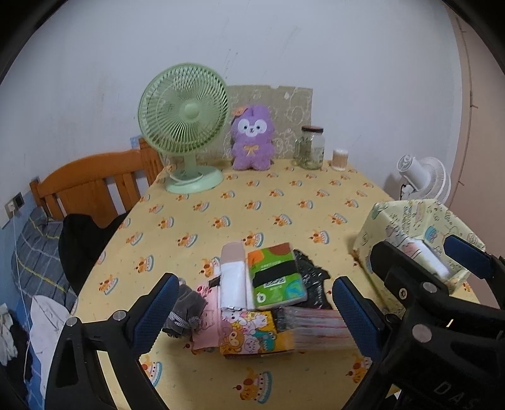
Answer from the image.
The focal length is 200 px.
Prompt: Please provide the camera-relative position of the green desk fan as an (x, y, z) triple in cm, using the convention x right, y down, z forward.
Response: (-14.7, -20.0, 35.7)

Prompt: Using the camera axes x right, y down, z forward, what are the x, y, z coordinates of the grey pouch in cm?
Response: (-7.6, 9.9, 19.2)

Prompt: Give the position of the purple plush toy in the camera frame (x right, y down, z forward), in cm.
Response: (-1.2, -25.1, 56.1)

